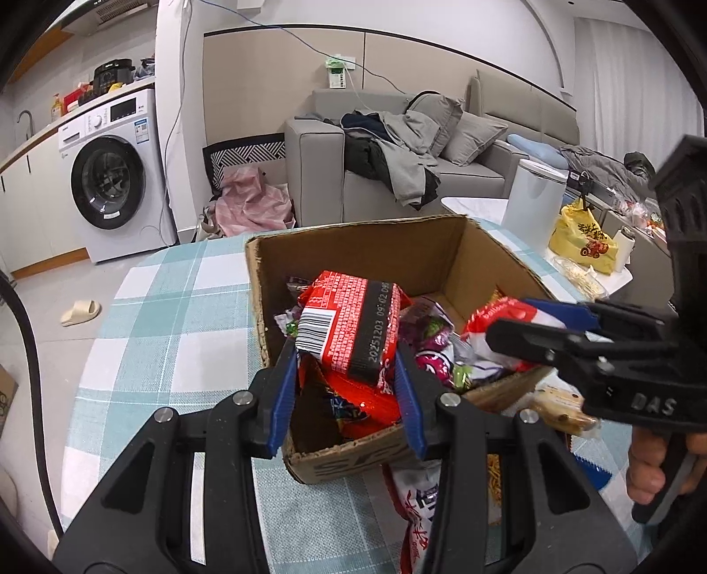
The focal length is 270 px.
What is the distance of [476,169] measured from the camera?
1.650 m

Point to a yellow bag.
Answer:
(581, 241)

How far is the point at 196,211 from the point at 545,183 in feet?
5.788

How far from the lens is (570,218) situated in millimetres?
741

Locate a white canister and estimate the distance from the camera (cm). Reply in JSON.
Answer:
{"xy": [533, 199], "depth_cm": 62.8}

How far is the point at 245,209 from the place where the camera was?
66.86 inches

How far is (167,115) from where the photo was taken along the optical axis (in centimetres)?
103.4

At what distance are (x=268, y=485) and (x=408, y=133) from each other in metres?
1.768

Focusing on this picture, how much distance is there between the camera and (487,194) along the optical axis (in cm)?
163.4

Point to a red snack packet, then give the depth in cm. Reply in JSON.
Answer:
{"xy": [349, 327], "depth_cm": 10.7}

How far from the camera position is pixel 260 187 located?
177.7 cm

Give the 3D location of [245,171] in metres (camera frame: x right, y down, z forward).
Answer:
(-0.761, -0.799, 1.841)

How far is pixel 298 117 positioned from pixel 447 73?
1351mm

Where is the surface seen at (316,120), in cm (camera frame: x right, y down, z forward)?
(-20.3, -106.6, 161.8)

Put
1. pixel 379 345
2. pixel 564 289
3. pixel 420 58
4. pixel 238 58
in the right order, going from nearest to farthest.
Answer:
pixel 379 345, pixel 564 289, pixel 238 58, pixel 420 58

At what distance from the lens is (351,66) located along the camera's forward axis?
1.539m

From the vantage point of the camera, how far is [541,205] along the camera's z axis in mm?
619

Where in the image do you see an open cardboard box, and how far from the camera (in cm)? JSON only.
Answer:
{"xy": [363, 247], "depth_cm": 27.4}

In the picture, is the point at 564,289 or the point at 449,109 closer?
the point at 564,289

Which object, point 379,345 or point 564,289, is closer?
point 379,345

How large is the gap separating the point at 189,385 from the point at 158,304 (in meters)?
0.168
